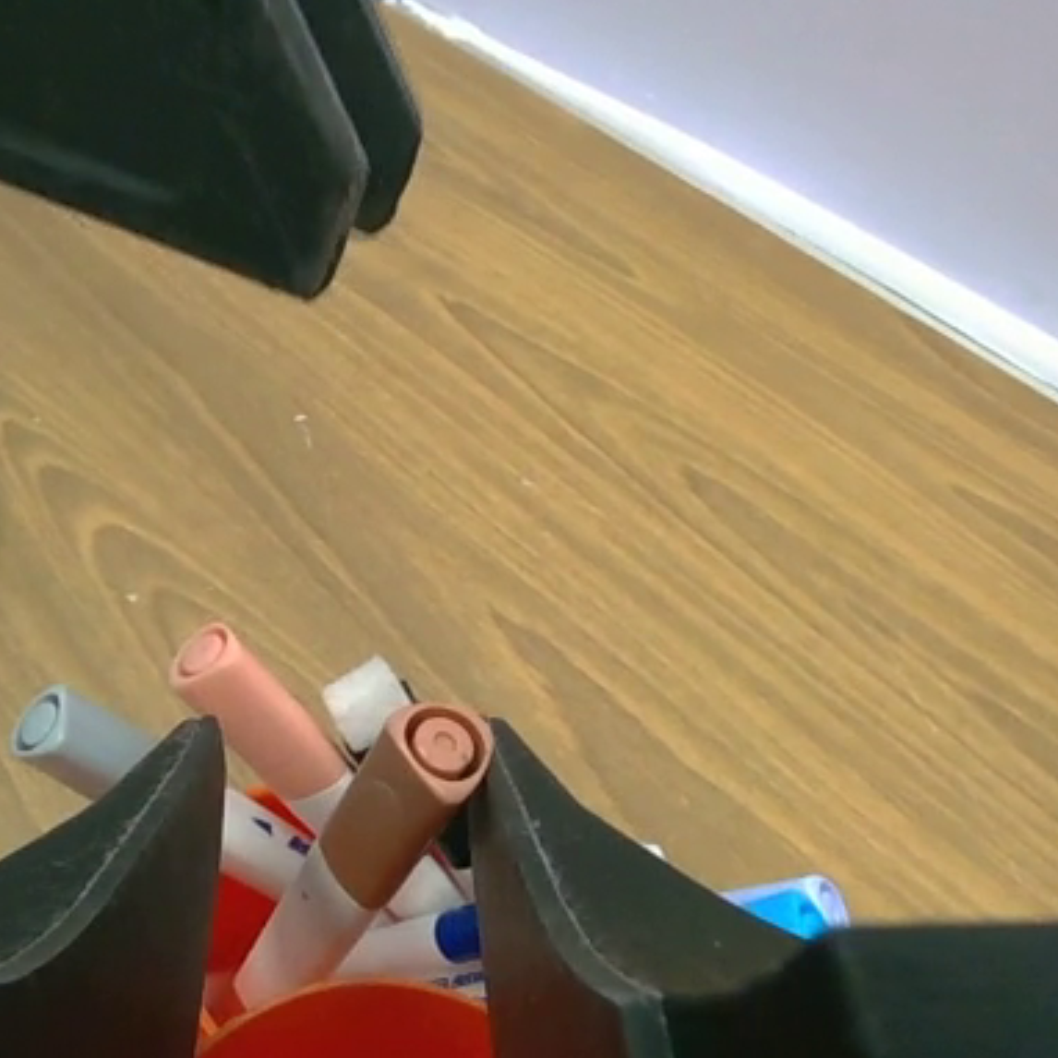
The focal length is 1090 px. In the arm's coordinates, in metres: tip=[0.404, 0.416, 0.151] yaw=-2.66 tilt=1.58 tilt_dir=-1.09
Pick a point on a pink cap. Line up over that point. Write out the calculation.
Pink cap: at (222, 679)
Spot straight below the gripper: (342, 745)
Gap right in the picture ≈ -0.017 m
Gap up in the picture ≈ 0.011 m
Picture right, in the arm's axes = (cos(yaw), sin(yaw)) = (cos(-2.66), sin(-2.66)) = (-0.886, -0.463)
Picture up, in the arm's axes = (-sin(yaw), cos(yaw)) = (0.463, -0.886)
Move = gap right × picture right + gap up × picture up = -0.017 × (-0.886, -0.463) + 0.011 × (0.463, -0.886) = (0.020, -0.002) m
Target = tip + move = (0.404, 0.416) + (0.020, -0.002) = (0.424, 0.414) m
Distance to move = √(0.020² + (-0.002)²) = 0.02010 m
Lined up before moving (within 0.02 m)? 0.02010 ≥ 0.02, so no
